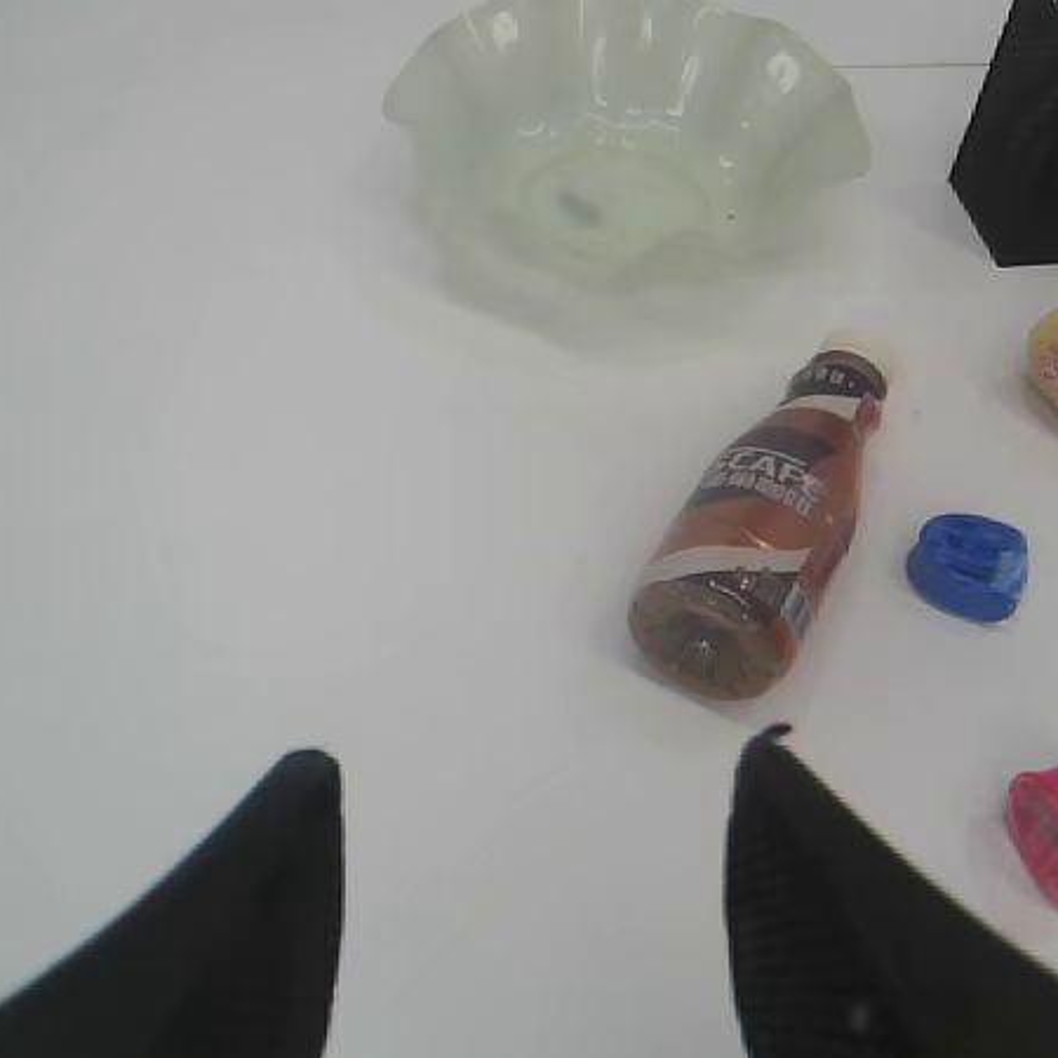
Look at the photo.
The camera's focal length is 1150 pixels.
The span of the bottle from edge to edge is 5.5 centimetres.
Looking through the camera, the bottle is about 36.5 centimetres away.
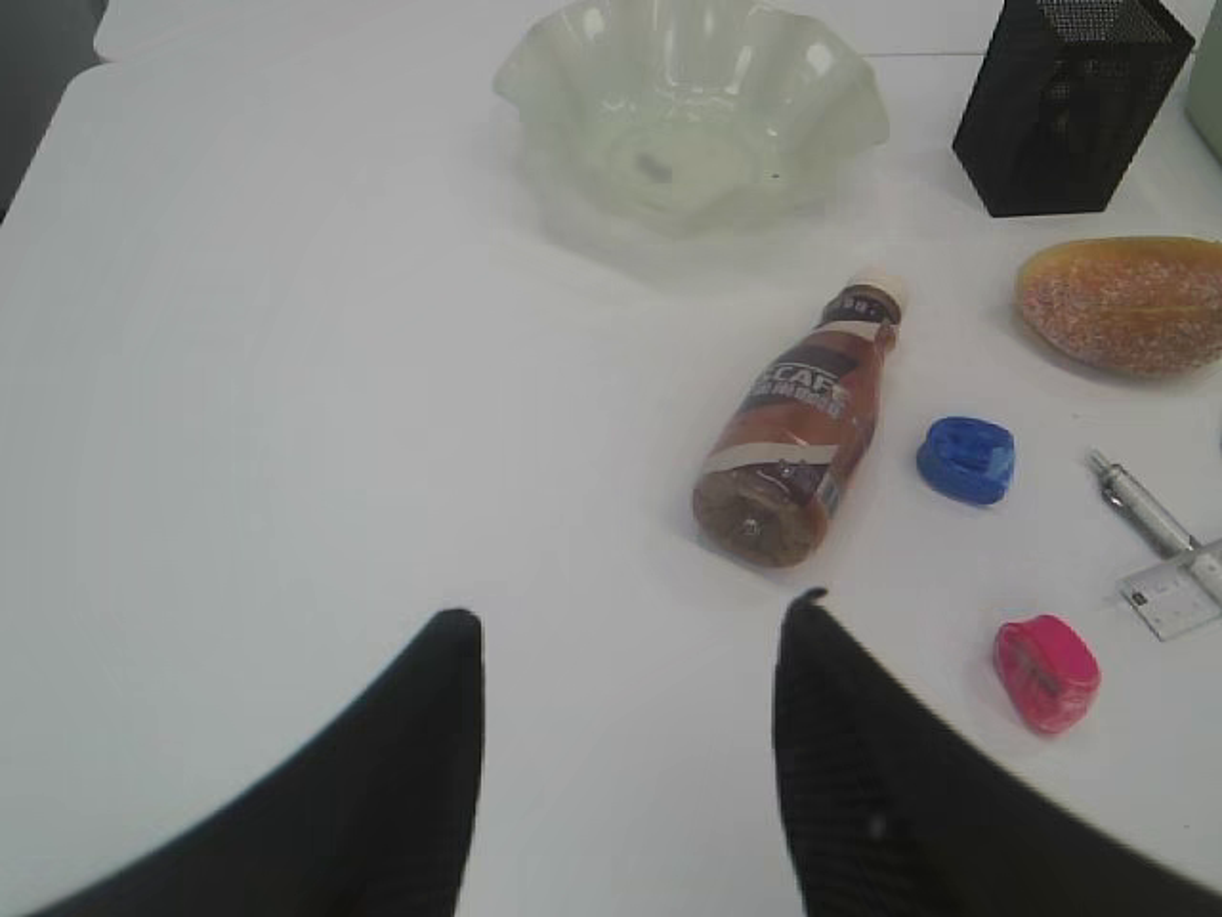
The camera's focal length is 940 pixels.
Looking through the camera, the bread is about 44.7 centimetres away.
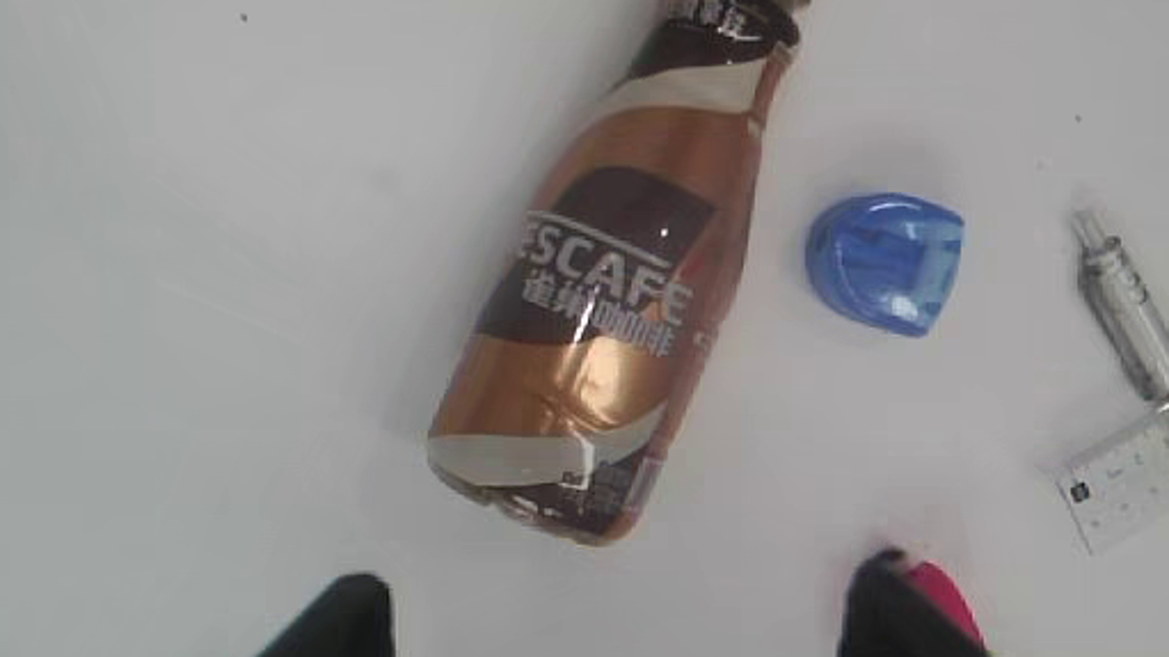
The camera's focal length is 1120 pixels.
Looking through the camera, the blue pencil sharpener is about 30.7 centimetres away.
